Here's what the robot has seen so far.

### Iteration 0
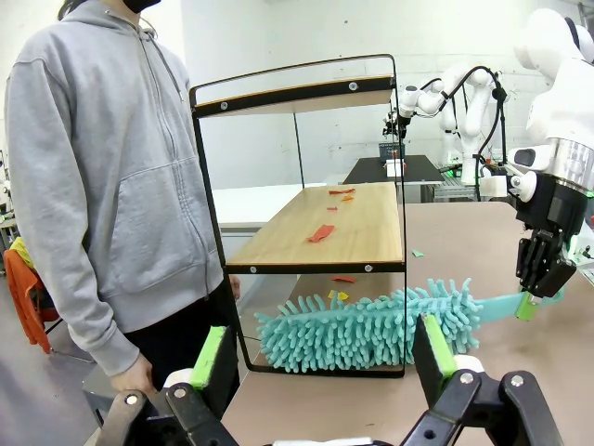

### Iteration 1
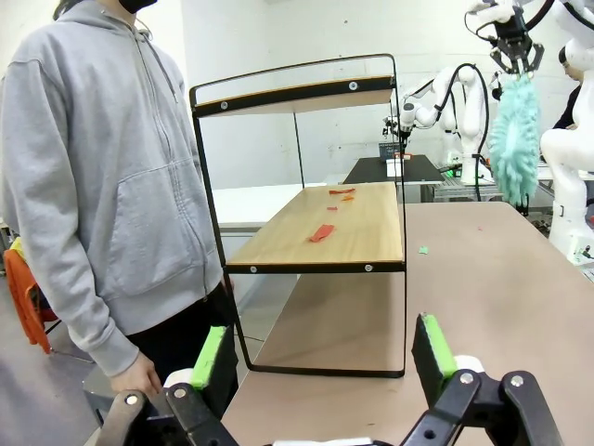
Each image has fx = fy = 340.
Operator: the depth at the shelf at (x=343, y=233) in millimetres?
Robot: 427 mm
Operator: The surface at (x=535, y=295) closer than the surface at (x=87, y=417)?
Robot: yep
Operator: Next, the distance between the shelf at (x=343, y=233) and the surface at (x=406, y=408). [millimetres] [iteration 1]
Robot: 228 mm
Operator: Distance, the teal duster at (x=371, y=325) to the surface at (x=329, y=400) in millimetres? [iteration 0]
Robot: 103 mm
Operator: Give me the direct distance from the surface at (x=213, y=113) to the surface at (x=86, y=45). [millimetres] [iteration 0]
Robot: 296 mm
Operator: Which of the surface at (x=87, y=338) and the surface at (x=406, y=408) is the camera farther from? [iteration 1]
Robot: the surface at (x=87, y=338)
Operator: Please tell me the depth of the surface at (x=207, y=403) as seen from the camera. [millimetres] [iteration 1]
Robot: 103 mm
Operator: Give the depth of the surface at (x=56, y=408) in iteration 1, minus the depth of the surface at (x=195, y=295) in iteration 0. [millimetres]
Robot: 694 mm
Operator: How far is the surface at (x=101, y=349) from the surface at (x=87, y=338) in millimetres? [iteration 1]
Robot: 27 mm
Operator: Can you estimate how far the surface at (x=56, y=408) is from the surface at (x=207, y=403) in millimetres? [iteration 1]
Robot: 1967 mm
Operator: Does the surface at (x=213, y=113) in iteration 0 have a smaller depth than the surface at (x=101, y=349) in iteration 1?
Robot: yep
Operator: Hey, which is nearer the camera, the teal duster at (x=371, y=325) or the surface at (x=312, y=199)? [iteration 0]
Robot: the teal duster at (x=371, y=325)
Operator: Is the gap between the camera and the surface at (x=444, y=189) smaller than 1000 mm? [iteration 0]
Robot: nope
